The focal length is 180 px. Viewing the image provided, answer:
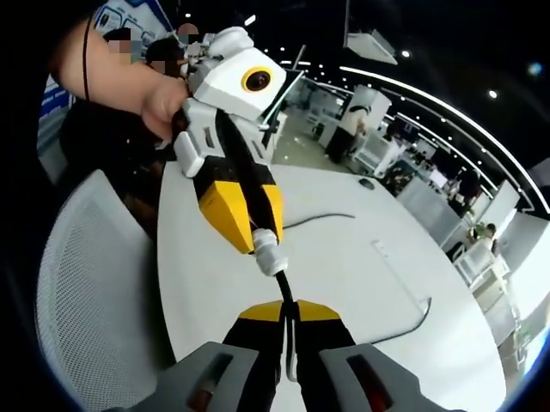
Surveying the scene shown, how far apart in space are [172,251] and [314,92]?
5415 millimetres

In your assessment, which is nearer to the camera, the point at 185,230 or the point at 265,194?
the point at 265,194

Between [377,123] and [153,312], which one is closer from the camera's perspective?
[153,312]

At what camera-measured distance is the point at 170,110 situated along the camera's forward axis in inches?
4.62

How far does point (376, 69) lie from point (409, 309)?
5.126 metres

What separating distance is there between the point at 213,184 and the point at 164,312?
24.8 cm

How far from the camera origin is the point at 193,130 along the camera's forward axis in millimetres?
106

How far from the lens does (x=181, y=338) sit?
0.619ft

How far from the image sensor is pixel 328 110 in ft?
14.008

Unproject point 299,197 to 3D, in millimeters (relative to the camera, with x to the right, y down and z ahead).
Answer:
(52, -50, 585)

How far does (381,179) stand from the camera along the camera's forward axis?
8.445 feet

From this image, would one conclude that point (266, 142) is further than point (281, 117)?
No

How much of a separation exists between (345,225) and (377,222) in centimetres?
20.6

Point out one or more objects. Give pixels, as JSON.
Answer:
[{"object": "thin black cable", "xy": [287, 294]}]

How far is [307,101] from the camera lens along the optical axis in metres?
4.462

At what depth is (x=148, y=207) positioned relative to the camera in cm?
56.7

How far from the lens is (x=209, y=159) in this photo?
10.6cm

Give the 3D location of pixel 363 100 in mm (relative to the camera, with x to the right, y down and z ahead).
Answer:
(2236, -3125, 3987)
